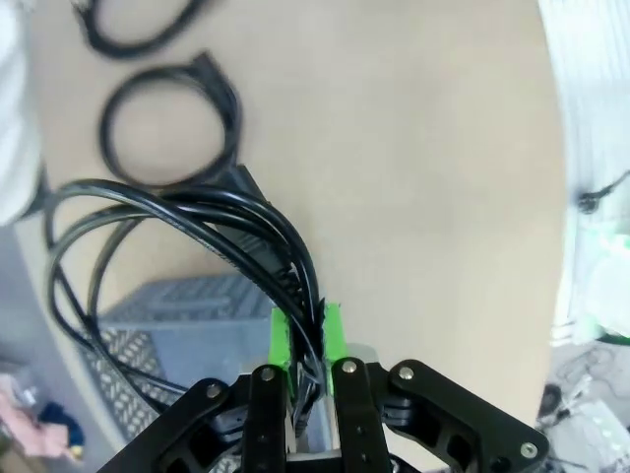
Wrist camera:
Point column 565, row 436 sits 55.9 in from the camera.
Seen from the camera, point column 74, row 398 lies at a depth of 65.0 in.
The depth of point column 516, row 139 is 12.6 in.
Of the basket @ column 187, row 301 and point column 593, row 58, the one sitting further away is point column 593, row 58.
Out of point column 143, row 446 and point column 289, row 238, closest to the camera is point column 143, row 446.
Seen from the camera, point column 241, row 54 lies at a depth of 12.0 in.
